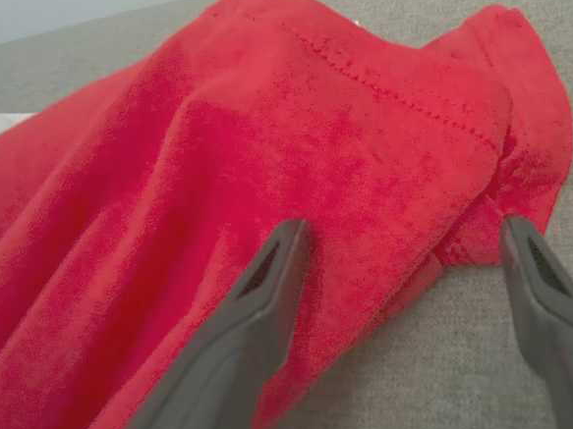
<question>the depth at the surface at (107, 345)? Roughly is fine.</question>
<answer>About 13 centimetres.</answer>
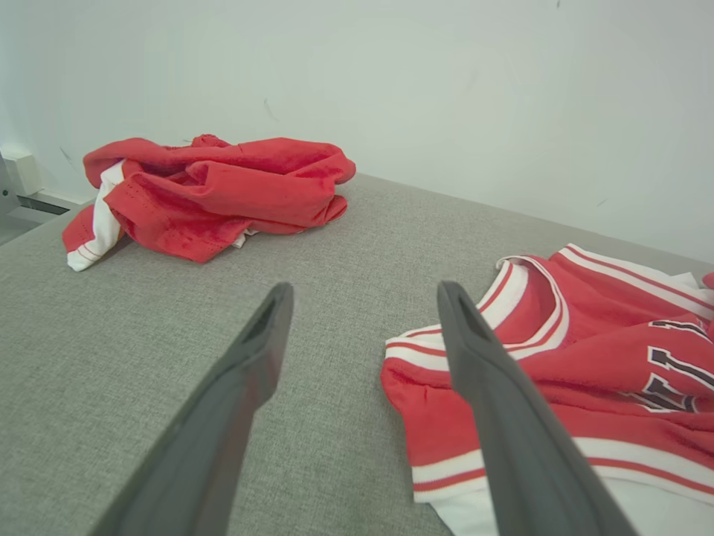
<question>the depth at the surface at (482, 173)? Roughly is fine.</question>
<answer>About 61 centimetres.</answer>
